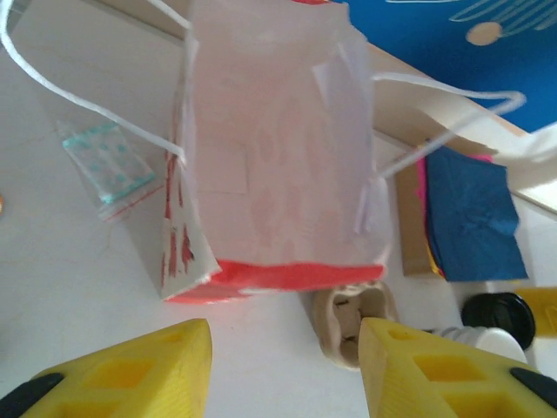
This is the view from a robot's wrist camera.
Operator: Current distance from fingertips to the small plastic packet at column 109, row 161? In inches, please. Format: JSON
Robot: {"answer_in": 15.1}
